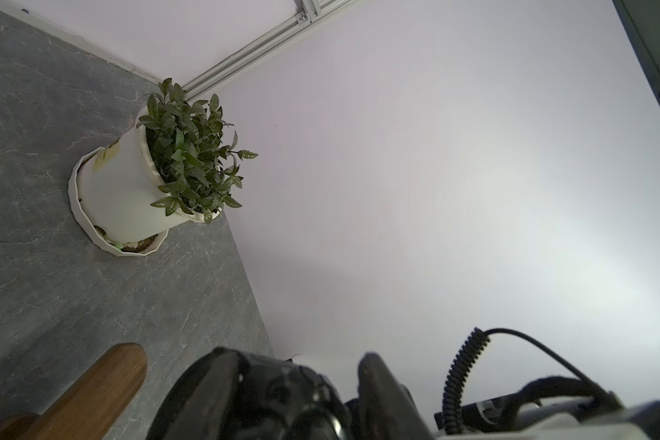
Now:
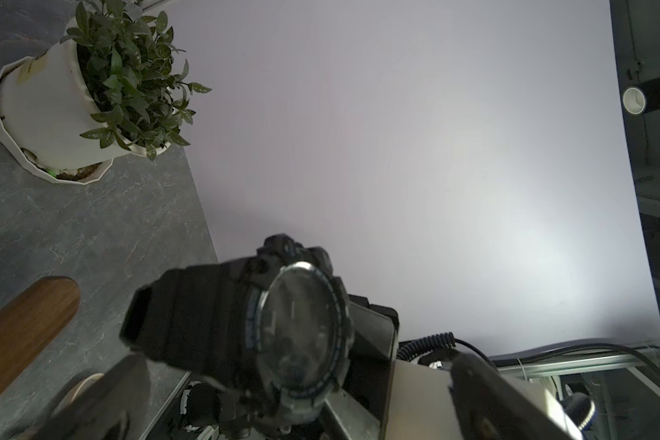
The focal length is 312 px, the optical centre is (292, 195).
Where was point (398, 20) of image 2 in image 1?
[417, 76]
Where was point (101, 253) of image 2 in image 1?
[159, 323]
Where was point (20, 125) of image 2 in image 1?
[94, 204]
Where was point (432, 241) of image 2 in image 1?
[491, 286]
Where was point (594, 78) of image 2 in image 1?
[629, 101]
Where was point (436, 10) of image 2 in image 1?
[452, 62]
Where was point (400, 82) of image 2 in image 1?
[428, 130]
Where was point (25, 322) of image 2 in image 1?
[101, 390]
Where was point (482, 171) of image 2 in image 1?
[531, 206]
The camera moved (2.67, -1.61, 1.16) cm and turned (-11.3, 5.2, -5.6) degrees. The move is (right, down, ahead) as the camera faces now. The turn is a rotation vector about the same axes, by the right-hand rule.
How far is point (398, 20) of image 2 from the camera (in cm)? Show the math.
Same point in image 1: (417, 76)
Lens distortion: small, but non-square pixels can throw off triangulation
Depth by eye: about 68.1 cm
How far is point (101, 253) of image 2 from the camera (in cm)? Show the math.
Same point in image 1: (159, 323)
Lens distortion: small, but non-square pixels can throw off triangulation
Depth by eye: about 46.4 cm
